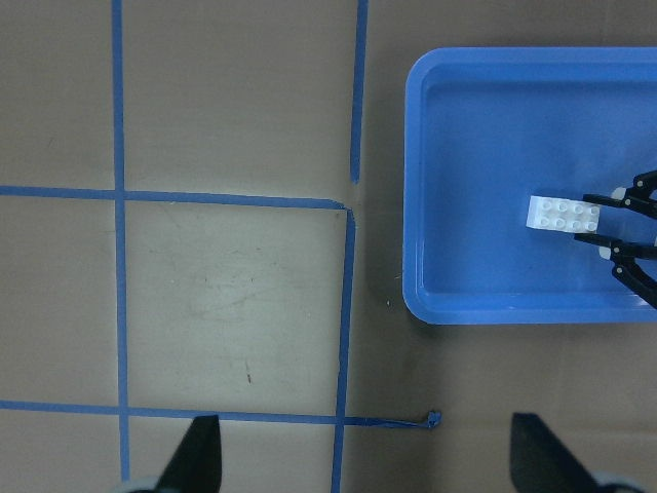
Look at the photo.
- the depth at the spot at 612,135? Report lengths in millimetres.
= 482
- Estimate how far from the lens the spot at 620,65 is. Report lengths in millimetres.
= 447
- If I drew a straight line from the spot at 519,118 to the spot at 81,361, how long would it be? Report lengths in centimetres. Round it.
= 53
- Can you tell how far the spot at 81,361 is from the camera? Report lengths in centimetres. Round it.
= 52
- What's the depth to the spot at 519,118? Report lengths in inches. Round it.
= 19
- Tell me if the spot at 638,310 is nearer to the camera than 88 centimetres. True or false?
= true
